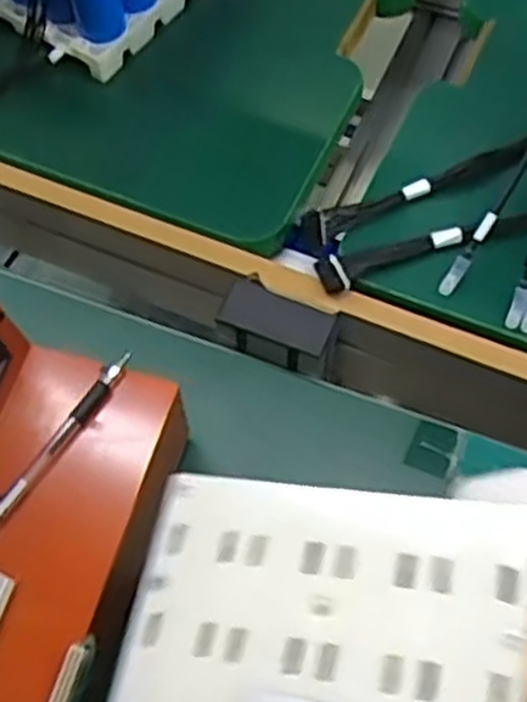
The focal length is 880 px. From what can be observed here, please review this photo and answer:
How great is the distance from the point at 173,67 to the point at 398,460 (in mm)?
395

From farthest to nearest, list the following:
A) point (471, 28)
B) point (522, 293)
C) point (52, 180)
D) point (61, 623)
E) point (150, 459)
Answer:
point (471, 28) → point (52, 180) → point (522, 293) → point (150, 459) → point (61, 623)

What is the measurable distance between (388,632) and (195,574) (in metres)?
0.095

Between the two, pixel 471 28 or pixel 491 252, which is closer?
pixel 491 252

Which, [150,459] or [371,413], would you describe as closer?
[150,459]

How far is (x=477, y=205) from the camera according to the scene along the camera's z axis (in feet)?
2.169

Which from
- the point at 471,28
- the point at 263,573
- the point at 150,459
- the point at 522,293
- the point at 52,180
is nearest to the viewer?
the point at 263,573

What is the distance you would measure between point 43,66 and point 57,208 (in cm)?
13.7

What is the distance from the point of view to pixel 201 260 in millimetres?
654

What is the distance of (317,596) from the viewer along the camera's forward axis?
391 mm

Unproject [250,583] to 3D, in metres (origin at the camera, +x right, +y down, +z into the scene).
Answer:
(-0.006, 0.105, 0.404)

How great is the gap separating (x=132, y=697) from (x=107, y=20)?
0.534 m

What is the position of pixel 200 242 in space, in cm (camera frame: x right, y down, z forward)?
(-4.7, -8.1, 65.3)

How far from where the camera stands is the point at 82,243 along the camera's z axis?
71.4 centimetres

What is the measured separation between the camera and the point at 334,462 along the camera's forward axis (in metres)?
0.614

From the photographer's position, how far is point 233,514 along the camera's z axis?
1.394 ft

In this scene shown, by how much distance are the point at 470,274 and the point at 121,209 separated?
0.265m

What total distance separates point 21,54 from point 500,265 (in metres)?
0.432

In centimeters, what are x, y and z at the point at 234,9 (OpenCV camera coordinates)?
(-2.7, -31.9, 80.5)

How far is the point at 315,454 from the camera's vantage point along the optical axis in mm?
618

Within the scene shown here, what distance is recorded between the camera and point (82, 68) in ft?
2.380

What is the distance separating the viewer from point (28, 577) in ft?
1.608
